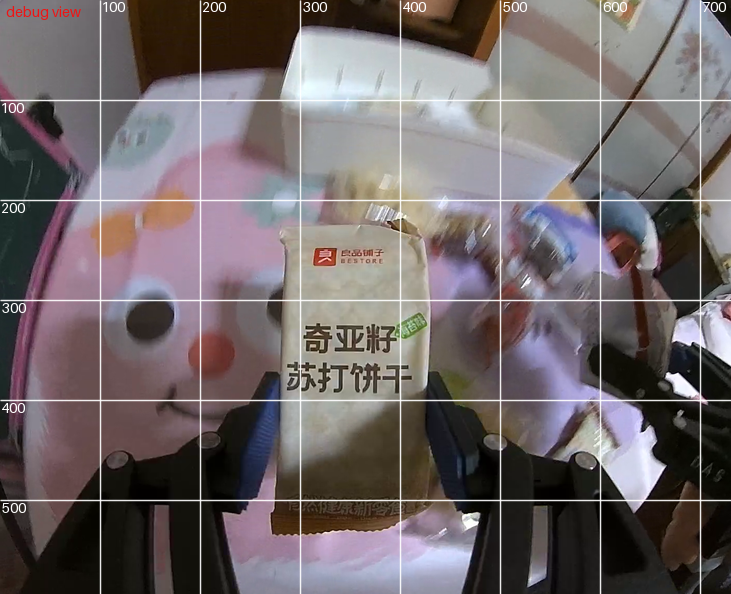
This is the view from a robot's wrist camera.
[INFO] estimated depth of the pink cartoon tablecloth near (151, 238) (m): 0.224
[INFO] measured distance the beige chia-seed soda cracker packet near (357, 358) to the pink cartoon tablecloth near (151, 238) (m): 0.221
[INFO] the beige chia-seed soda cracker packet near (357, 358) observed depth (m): 0.113
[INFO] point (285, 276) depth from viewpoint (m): 0.122
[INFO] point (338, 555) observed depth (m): 0.151
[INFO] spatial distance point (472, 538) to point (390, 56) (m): 0.545
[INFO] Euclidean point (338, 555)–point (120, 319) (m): 0.225
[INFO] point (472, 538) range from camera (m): 0.169
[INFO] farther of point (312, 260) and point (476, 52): point (476, 52)
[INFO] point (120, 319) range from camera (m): 0.188
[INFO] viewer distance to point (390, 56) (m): 0.359
